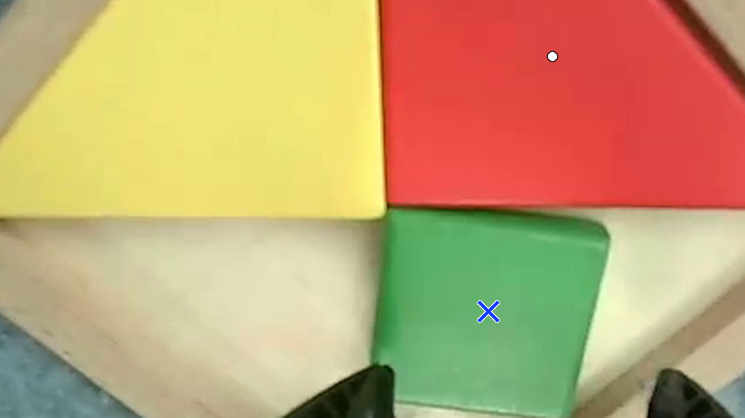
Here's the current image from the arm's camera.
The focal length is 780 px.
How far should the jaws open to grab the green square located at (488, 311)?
About 3.5 cm.
